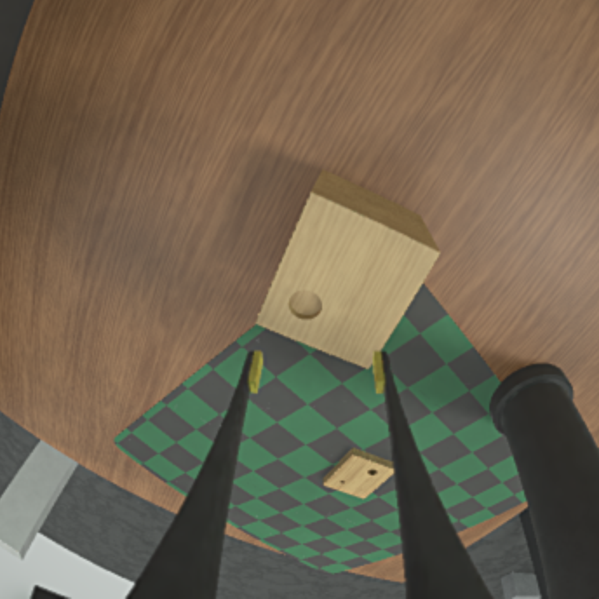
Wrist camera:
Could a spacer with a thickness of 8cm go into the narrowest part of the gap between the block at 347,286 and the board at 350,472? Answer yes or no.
yes
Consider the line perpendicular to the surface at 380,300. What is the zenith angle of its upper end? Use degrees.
0 degrees
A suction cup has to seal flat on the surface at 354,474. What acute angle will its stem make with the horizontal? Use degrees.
90 degrees
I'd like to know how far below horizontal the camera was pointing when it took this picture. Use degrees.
61 degrees
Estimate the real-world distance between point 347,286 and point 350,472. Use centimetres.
27cm
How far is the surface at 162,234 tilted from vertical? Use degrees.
90 degrees
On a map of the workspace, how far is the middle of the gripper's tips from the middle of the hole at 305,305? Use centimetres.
4cm
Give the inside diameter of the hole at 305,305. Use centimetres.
2cm
